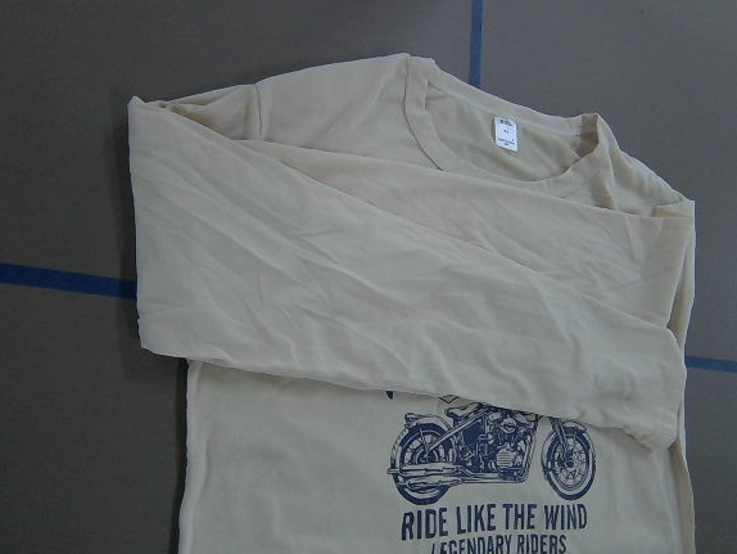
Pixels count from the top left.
Comparing how far the spot at pixel (584, 183) and the spot at pixel (664, 46) are from the camera, the nearer is the spot at pixel (584, 183).
The spot at pixel (534, 327) has a depth from the camera of 44 centimetres.
The spot at pixel (731, 125) sits 60 centimetres from the camera.
Comparing the spot at pixel (190, 467) and the spot at pixel (610, 327), the smaller distance from the camera belongs to the spot at pixel (190, 467).
